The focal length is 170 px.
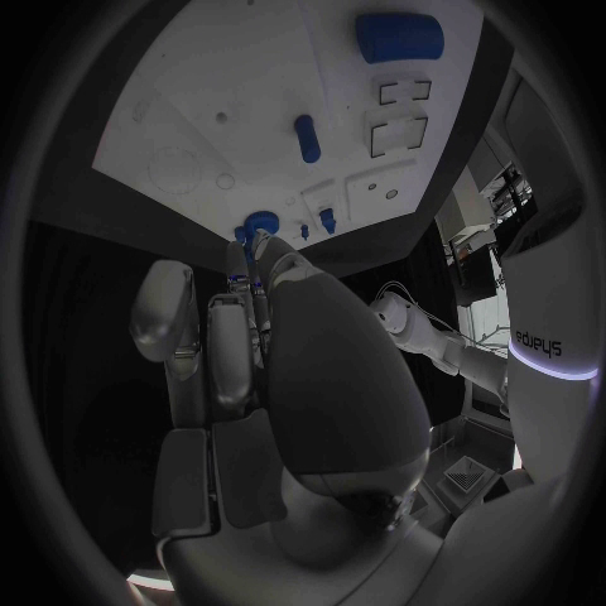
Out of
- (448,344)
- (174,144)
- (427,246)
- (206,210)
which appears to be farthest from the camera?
(427,246)

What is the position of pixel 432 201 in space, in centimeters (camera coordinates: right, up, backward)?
(30.8, 18.8, -29.3)

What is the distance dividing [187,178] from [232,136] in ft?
0.254

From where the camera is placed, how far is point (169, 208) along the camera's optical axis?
18.4 centimetres

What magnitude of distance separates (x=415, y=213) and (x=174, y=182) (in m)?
0.477

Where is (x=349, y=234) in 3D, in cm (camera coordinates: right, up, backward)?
(12.1, 13.3, -38.7)

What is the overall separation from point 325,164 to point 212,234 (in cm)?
21.1

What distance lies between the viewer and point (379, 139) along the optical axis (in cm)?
13.8

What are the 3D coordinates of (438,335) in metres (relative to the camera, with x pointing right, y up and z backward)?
(0.461, -0.085, -0.445)

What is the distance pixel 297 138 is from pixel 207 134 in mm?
85

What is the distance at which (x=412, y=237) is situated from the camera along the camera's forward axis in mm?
481

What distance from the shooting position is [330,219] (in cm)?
27.0

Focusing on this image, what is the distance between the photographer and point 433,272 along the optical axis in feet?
3.987

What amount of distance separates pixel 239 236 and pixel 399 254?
0.625 meters

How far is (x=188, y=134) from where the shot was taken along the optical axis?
11.0 cm

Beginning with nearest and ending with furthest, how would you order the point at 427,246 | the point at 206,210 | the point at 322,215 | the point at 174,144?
1. the point at 174,144
2. the point at 206,210
3. the point at 322,215
4. the point at 427,246

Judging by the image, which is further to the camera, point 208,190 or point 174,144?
point 208,190

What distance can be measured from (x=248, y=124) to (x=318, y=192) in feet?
0.460

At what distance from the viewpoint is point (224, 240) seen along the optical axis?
0.997ft

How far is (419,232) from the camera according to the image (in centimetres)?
44.6

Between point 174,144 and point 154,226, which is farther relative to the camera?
point 154,226

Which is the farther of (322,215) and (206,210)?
(322,215)

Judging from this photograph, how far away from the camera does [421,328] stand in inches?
16.86
